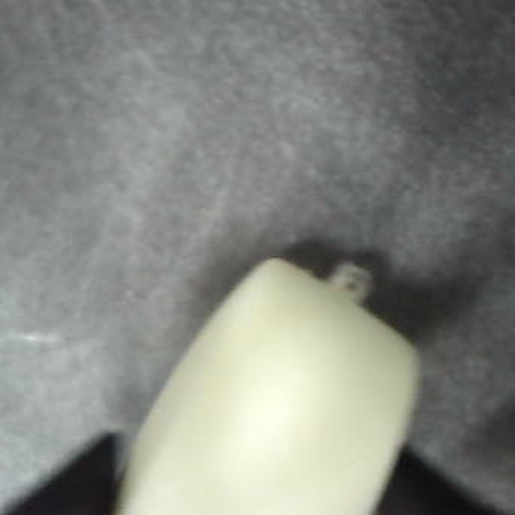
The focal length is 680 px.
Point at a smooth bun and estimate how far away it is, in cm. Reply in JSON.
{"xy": [268, 451], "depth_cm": 9.4}
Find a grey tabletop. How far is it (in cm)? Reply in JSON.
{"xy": [48, 158], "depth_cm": 12.8}
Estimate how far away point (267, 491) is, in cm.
9.5
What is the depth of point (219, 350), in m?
0.10
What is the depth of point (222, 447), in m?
0.10
